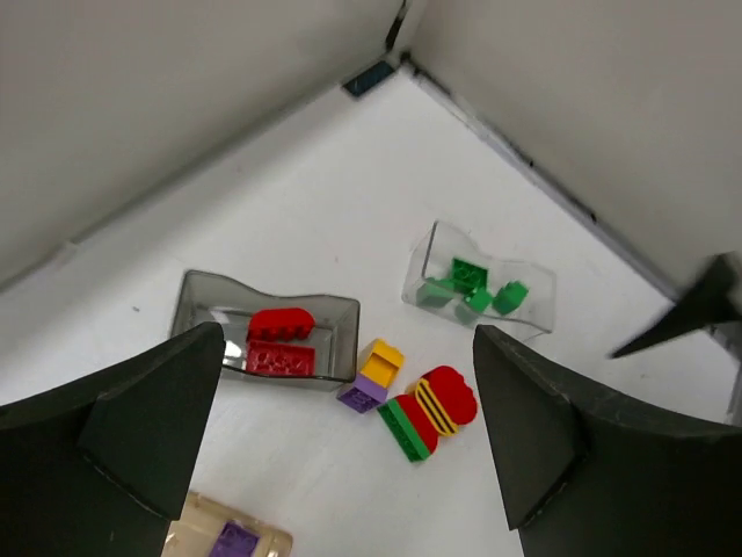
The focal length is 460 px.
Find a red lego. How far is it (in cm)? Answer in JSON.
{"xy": [286, 324], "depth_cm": 43.4}
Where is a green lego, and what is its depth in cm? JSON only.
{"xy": [514, 293], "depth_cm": 53.8}
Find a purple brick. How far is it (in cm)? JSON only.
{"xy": [364, 395], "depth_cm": 41.9}
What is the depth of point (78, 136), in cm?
35.9
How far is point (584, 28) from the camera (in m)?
0.59
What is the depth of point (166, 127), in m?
0.44
